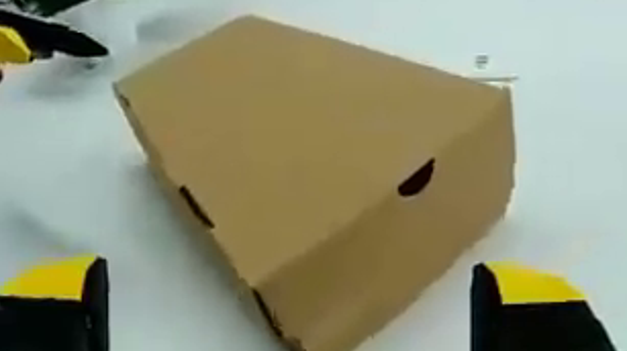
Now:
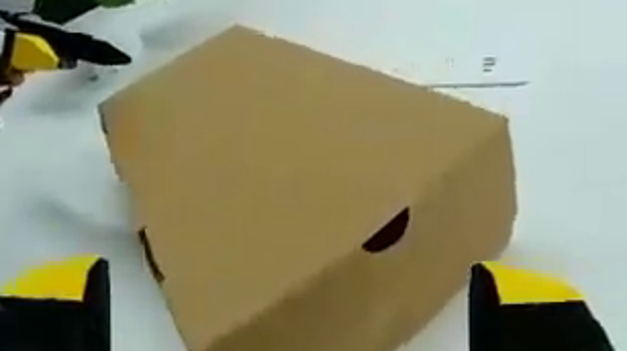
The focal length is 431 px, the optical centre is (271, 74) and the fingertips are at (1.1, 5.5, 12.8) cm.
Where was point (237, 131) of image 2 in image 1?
[264, 103]
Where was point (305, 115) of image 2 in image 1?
[326, 90]
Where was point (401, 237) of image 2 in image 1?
[426, 185]
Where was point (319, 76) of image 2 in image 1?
[333, 58]
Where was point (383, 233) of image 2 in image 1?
[413, 179]
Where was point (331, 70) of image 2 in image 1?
[345, 53]
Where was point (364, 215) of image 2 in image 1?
[393, 167]
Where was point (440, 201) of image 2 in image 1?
[455, 158]
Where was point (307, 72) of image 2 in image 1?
[321, 55]
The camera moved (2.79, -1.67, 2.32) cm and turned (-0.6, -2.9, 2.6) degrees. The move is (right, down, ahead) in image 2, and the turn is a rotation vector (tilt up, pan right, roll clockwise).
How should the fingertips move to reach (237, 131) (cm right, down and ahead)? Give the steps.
Same point in image 1: (264, 103)
Lens distortion: small
With the camera's turn undone = (264, 103) rotated by (0.6, 2.9, -2.6) degrees = (287, 98)
Shift in x = 287 − 237 = 50 px
Pixels from centre = 287 − 271 = 16 px
Depth = (focal length × move right − pixels from centre × move ahead) / shift = (431 × 2.79 − 16 × 2.32) / 50 = (1202.49 − 37.12) / 50 = 1165.37 / 50 = 23.3 cm
Right of the camera = (x − centre x) × depth / focal length = (237 − 271) × 23.3 / 431 = -1.8 cm
Down from the camera = (y − centre y) × depth / focal length = (131 − 74) × 23.3 / 431 = 3.1 cm
From the fingertips = (right, down, depth) − fingertips = (-1.8, 3.1, 23.3) − (1.1, 5.5, 12.8) = (-2.9, -2.4, 10.5) cm
Would closing now pinch that exact spot? no
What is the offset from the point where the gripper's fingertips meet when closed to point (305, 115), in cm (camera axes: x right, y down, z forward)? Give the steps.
Same point in image 1: (326, 90)
Lens distortion: small
With the camera's turn undone = (326, 90) rotated by (0.6, 2.9, -2.6) degrees = (349, 83)
Shift in x = 349 − 305 = 44 px
Pixels from centre = 349 − 271 = 78 px
Depth = (focal length × move right − pixels from centre × move ahead) / shift = (431 × 2.79 − 78 × 2.32) / 44 = (1202.49 − 180.96) / 44 = 1021.53 / 44 = 23.2 cm
Right of the camera = (x − centre x) × depth / focal length = (305 − 271) × 23.2 / 431 = 1.8 cm
Down from the camera = (y − centre y) × depth / focal length = (115 − 74) × 23.2 / 431 = 2.2 cm
From the fingertips = (right, down, depth) − fingertips = (1.8, 2.2, 23.2) − (1.1, 5.5, 12.8) = (0.7, -3.3, 10.4) cm
Would closing now pinch that exact spot? no
